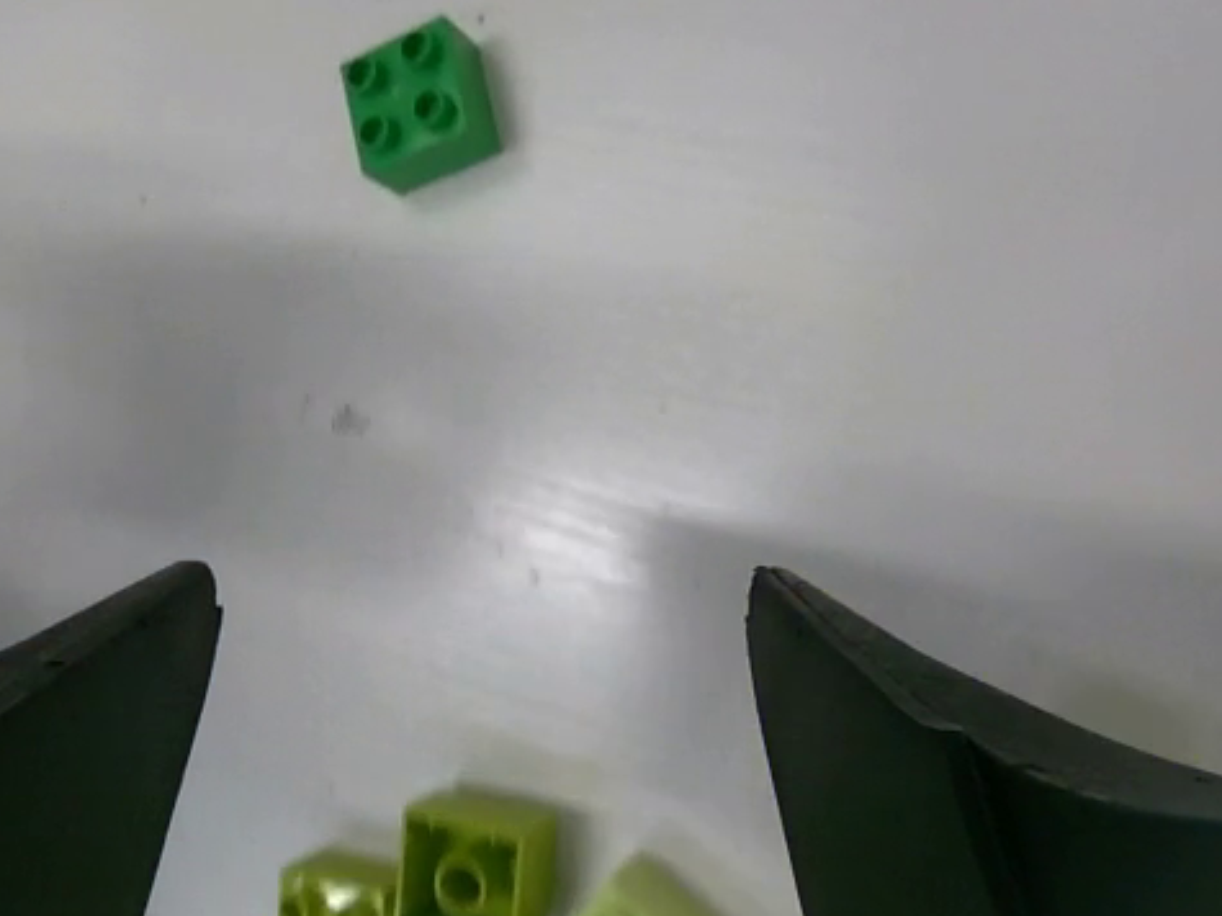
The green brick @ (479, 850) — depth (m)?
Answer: 0.235 m.
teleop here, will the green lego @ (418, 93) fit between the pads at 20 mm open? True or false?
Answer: False.
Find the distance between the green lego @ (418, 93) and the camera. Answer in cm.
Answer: 24.6 cm.
